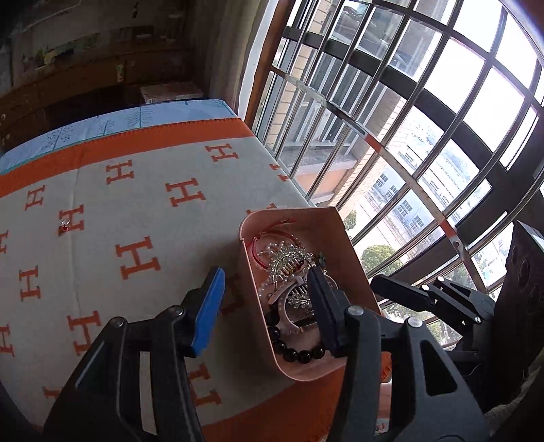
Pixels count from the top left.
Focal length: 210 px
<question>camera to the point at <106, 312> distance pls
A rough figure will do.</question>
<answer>15 centimeters</answer>
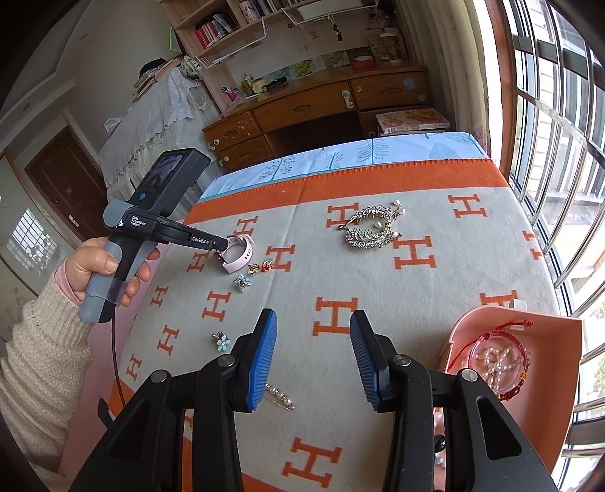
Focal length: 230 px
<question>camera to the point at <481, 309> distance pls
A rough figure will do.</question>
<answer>14 centimeters</answer>
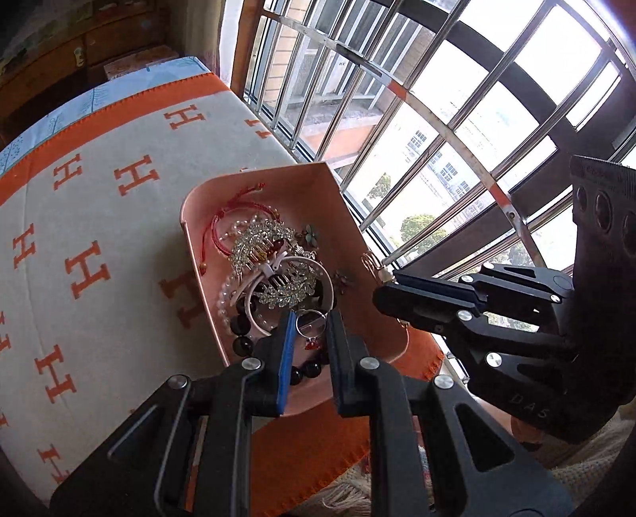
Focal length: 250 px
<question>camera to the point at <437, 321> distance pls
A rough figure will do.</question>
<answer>10 centimeters</answer>
